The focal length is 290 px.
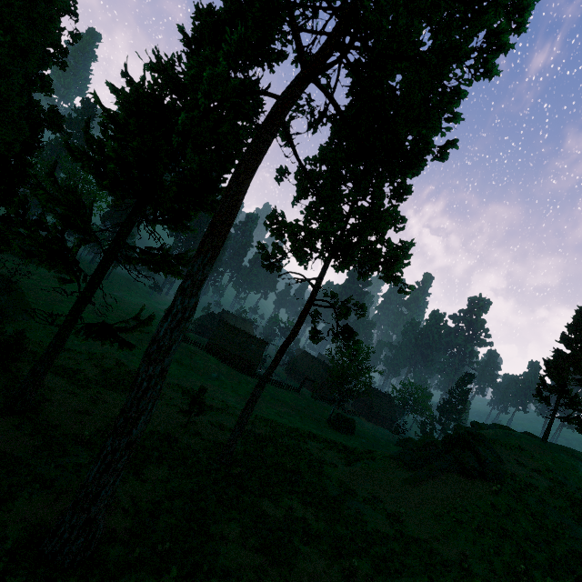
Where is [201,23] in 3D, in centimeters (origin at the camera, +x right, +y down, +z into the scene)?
(-586, -1753, 1905)

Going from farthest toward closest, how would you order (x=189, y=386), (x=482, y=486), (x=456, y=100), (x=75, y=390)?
(x=189, y=386) > (x=75, y=390) > (x=482, y=486) > (x=456, y=100)

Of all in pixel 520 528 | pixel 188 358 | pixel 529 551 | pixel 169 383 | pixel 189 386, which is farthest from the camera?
pixel 188 358

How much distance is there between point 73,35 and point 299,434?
56612mm

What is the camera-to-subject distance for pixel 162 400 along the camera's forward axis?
1130 inches

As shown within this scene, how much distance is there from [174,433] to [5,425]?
10185mm

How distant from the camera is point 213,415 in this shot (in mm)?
30656

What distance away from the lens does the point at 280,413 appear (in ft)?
140

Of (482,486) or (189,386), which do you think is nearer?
(482,486)

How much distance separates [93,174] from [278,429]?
29851 mm

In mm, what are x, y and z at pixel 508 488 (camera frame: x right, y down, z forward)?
(15074, 13689, 20141)

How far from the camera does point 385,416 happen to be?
74.9m

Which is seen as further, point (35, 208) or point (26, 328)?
point (35, 208)

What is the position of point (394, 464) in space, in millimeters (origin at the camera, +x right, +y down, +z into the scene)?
(9261, 15543, 26109)

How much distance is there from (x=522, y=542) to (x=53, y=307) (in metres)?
53.7

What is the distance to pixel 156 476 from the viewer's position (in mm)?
15812

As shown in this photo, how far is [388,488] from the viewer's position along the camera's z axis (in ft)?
75.2

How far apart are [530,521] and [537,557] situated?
8.42ft

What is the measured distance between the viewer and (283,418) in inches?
1570

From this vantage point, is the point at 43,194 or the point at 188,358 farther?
the point at 188,358

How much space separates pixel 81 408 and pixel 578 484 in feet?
139

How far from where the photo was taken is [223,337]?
65.8 metres

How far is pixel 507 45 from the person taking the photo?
31.7ft
